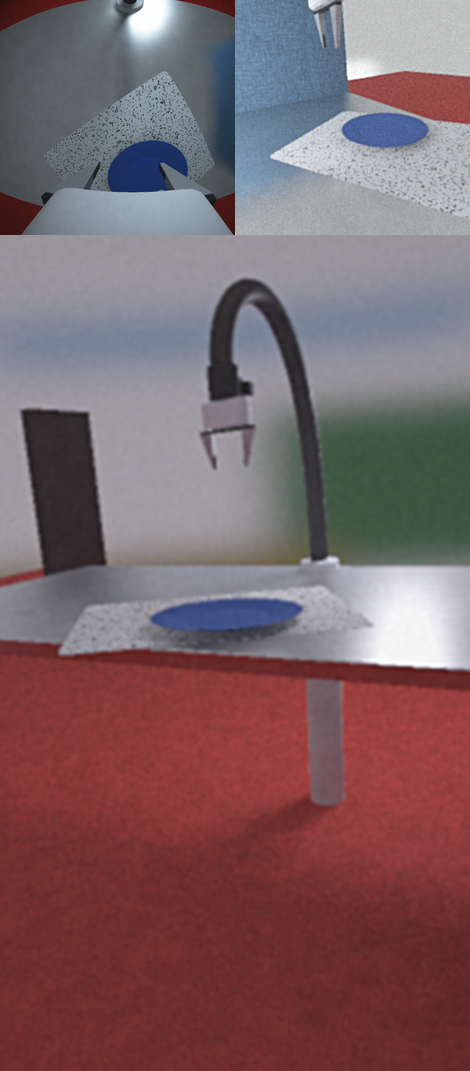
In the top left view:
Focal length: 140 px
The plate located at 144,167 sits 39 centimeters from the camera.
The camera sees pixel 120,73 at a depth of 37 centimeters.
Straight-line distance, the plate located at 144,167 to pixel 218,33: 53 centimeters.
